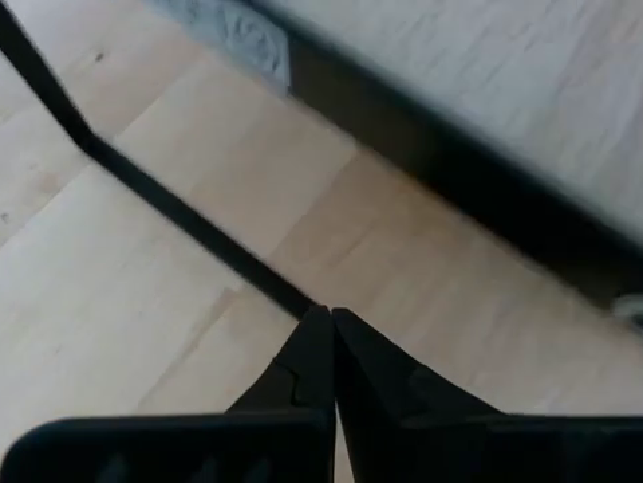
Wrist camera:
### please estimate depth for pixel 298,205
around 0.202m

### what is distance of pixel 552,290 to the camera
around 0.205m

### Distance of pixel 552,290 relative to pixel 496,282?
around 0.027m

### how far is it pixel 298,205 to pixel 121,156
around 0.087m

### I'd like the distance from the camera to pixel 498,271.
around 0.204m

